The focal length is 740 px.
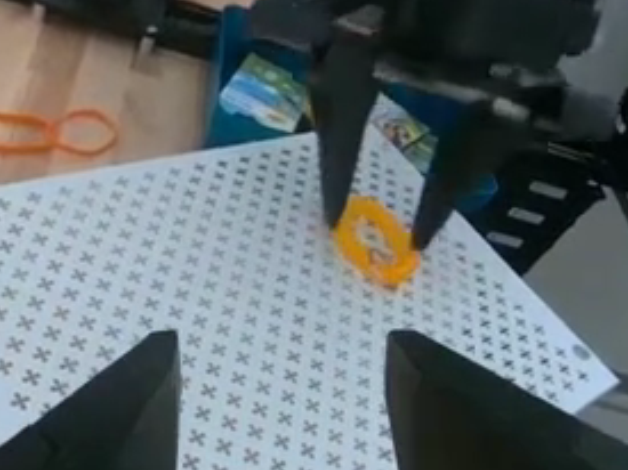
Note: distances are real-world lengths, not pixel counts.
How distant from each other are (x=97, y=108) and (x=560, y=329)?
40.8 cm

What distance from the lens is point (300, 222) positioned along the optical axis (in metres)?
0.408

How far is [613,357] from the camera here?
2175 mm

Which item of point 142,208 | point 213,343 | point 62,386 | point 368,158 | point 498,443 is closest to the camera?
point 498,443

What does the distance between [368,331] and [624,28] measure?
429.0 centimetres

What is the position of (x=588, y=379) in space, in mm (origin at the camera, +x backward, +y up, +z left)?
(-414, -77, -144)

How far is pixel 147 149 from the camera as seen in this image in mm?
609

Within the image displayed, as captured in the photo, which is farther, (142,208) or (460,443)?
(142,208)

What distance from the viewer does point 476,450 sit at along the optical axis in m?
0.079

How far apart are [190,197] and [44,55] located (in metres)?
0.340

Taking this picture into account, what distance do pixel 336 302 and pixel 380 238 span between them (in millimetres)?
60

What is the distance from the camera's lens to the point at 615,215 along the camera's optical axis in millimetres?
2763

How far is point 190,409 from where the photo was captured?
29.7 cm

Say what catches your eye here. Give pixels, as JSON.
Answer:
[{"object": "ring", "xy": [375, 242]}]

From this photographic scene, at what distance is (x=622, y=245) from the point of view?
2633 mm

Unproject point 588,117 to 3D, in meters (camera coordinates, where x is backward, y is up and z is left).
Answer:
(-0.383, 0.058, -0.134)

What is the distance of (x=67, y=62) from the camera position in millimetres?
647
